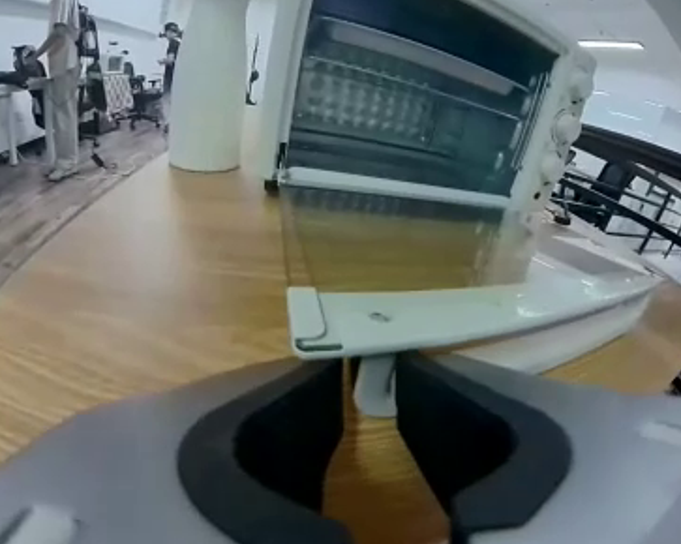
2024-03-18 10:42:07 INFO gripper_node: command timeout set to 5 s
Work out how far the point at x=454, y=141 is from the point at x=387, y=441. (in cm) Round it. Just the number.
33
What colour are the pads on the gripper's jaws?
The gripper's pads are black.
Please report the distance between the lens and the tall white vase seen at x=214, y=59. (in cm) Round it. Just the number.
24
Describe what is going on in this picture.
A gripper with dark pads is positioned at the edge of the open glass door of a white toaster oven on a wooden surface. A white, rounded upright object stands beside the oven. People and office chairs can be seen in the bright room behind.
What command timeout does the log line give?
5 s
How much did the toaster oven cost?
The photo can't tell us that.
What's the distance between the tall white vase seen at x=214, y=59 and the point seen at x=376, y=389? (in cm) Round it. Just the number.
33
